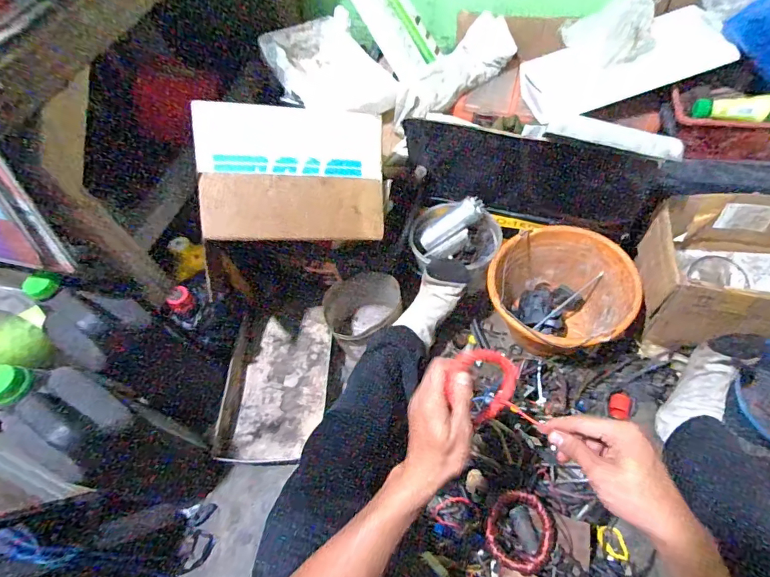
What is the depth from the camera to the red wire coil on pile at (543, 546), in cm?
63.5
